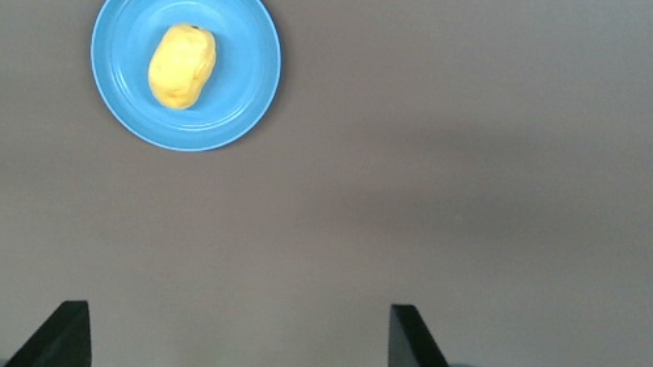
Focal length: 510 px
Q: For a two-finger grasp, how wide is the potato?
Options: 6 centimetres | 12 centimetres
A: 6 centimetres
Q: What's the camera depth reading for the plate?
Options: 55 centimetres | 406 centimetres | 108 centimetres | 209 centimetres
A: 55 centimetres
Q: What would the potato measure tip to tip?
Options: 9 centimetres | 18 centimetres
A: 9 centimetres
